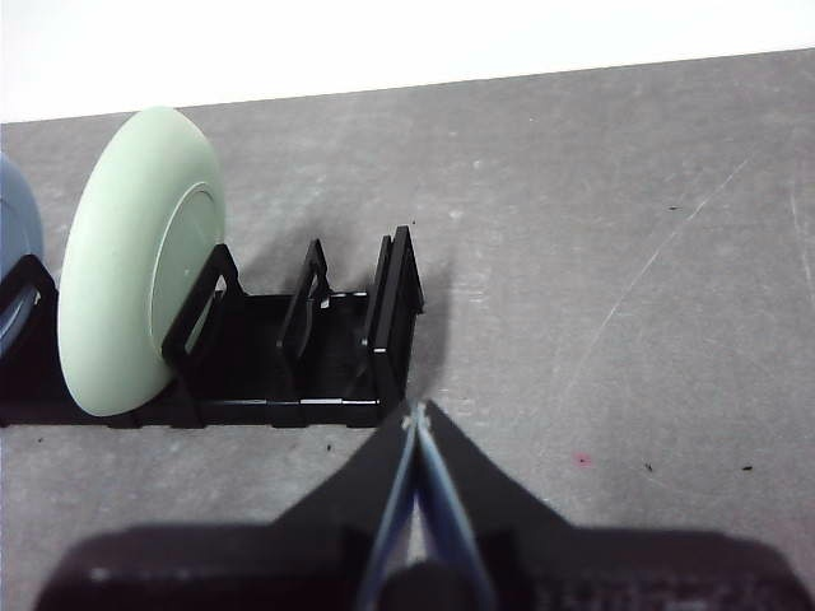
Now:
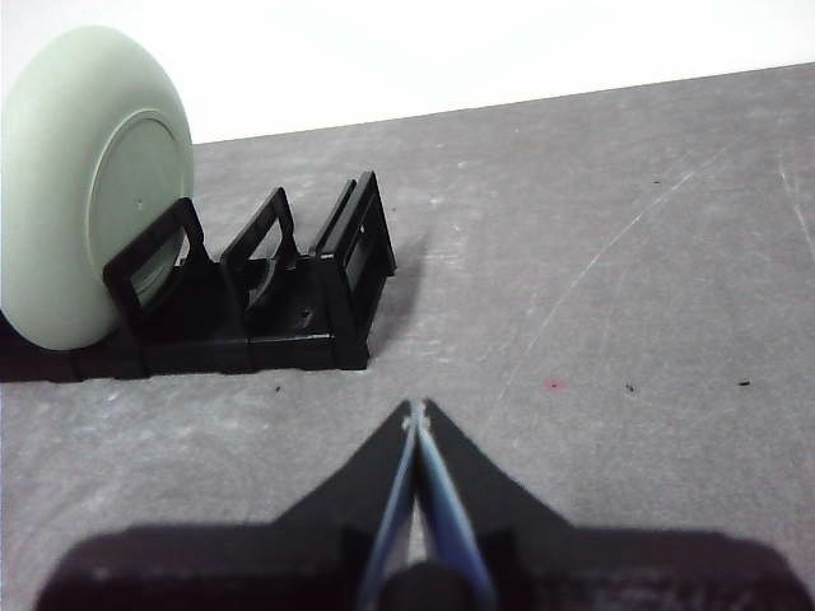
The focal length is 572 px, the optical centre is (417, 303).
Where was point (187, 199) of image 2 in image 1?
[223, 245]
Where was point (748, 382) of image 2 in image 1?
[750, 467]
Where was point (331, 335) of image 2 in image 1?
[378, 402]
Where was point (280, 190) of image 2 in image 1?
[317, 242]
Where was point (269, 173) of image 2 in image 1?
[279, 159]
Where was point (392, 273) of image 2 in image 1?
[421, 310]
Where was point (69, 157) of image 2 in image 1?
[133, 270]
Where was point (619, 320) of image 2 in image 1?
[638, 386]
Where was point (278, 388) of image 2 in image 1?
[329, 447]
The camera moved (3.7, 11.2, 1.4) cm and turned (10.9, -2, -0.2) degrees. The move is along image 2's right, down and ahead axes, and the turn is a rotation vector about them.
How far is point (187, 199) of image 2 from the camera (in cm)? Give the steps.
Match in image 1: (223, 245)
Lens distortion: small
Corrected for the turn = (223, 245) rotated by (-10.9, 2, 0.2) degrees = (245, 354)
Disparity in y = 354 - 199 = 155 px
Pixels from centre = 354 - 303 = 51 px
Depth = (focal length · move down - pixels from centre · move ahead) / disparity = (572 · 11.2 - 51 · 1.4) / 155 = (6406.4 - 71.4) / 155 = 6335 / 155 = 40.9 cm
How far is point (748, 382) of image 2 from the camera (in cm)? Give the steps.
Match in image 1: (750, 467)
Lens distortion: small
Corrected for the turn = (750, 467) rotated by (-10.9, 2, 0.2) degrees = (804, 600)
Disparity in y = 600 - 382 = 218 px
Pixels from centre = 600 - 303 = 297 px
Depth = (focal length · move down - pixels from centre · move ahead) / disparity = (572 · 11.2 - 297 · 1.4) / 218 = (6406.4 - 415.8) / 218 = 5990.6 / 218 = 27.5 cm
